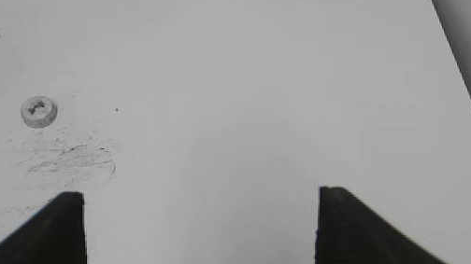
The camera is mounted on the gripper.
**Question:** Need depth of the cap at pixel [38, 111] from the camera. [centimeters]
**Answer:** 41.8

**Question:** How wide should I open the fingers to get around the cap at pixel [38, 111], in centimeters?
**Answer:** 3.2

